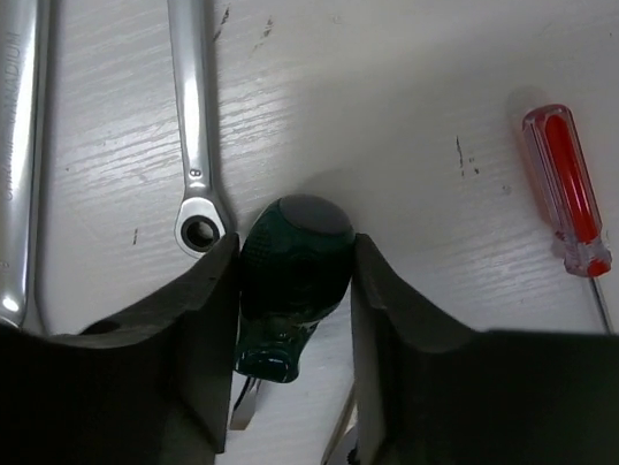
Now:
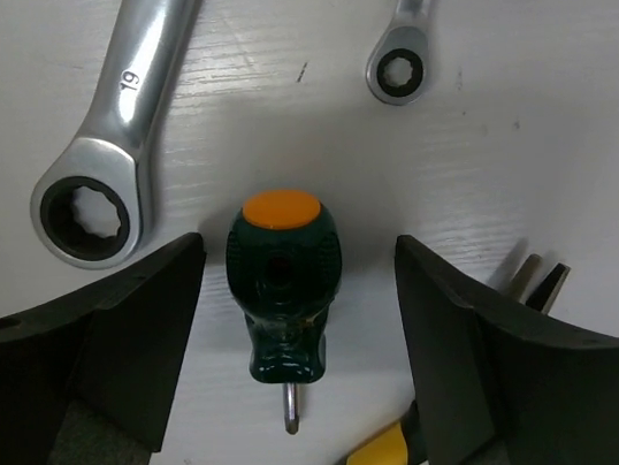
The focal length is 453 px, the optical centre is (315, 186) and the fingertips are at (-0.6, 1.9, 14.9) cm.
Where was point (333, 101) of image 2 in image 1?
[163, 255]
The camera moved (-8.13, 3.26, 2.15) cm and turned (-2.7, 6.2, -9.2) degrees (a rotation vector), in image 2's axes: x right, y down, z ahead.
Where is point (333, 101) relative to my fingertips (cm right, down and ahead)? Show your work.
In image 1: (163, 255)
Lens distortion: small
Without the rotation = (163, 255) rotated by (2.7, -6.2, 9.2) degrees = (99, 206)
Shift in x = 99 - 333 = -234 px
Pixels from centre = 99 - 315 = -216 px
Depth = (focal length * move right - pixels from centre * move ahead) / shift = (453 * (-8.13) - (-216) * 2.15) / (-234) = (-3682.89 - (-464.4)) / (-234) = -3218.49 / (-234) = 13.8 cm
Right of the camera = (x - centre x) * depth / focal length = (333 - 315) * 13.8 / 453 = 0.5 cm
Down from the camera = (y - centre y) * depth / focal length = (101 - 186) * 13.8 / 453 = -2.6 cm
From the fingertips = (right, down, depth) - fingertips = (0.5, -2.6, 13.8) - (-0.6, 1.9, 14.9) = (1.1, -4.5, -1.1) cm
Between the fingers? no
